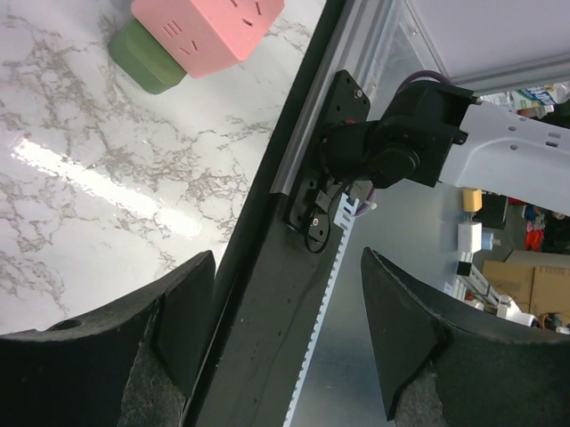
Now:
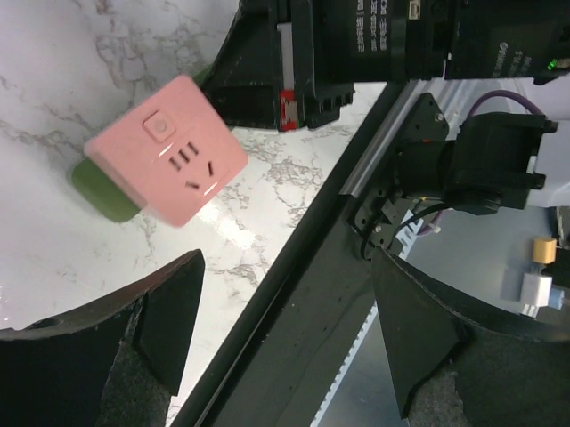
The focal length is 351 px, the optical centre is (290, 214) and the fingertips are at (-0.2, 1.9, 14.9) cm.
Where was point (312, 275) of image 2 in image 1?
[256, 284]
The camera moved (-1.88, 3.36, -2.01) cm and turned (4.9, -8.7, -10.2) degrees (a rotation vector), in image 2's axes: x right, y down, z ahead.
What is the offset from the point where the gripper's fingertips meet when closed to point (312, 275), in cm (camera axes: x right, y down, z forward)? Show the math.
In image 1: (256, 284)
Lens distortion: small
Corrected for the turn = (256, 284) rotated by (-4.9, 8.7, 10.2) degrees = (294, 313)
Shift in y = 313 − 275 = 38 px
Pixels from centre = 313 − 214 = 99 px
Depth = (focal length × move down − pixels from centre × move ahead) / shift = (351 × 3.36 − 99 × (-2.01)) / 38 = (1179.36 − (-198.99)) / 38 = 1378.35 / 38 = 36.3 cm
Right of the camera = (x − centre x) × depth / focal length = (312 − 290) × 36.3 / 351 = 2.3 cm
Down from the camera = (y − centre y) × depth / focal length = (275 − 214) × 36.3 / 351 = 6.3 cm
Offset = (right, down, depth) − fingertips = (2.3, 6.3, 36.3) − (-0.2, 1.9, 14.9) = (2.5, 4.4, 21.4) cm
If I closed now, would that point be between the fingertips? no
